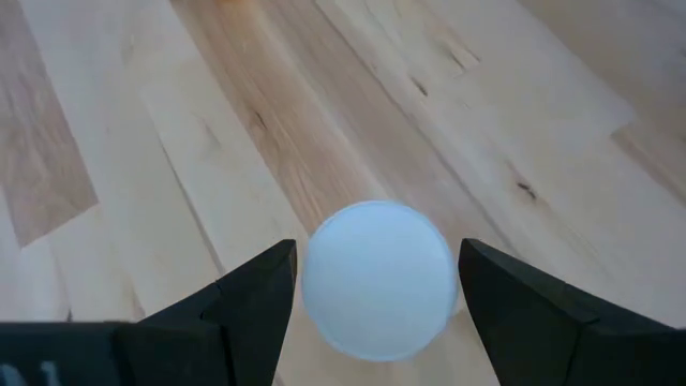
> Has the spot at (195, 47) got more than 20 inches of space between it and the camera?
No.
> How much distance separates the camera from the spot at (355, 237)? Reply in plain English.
The depth is 4.0 inches.
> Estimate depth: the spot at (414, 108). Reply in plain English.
7.4 inches.
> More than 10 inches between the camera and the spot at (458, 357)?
No.
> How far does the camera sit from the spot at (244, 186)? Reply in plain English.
I'd say 7.2 inches.
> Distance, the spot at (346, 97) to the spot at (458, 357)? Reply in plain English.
5.6 inches or so.
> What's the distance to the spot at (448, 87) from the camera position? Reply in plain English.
The spot at (448, 87) sits about 7.4 inches away.
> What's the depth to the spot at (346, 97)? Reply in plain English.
7.6 inches from the camera.
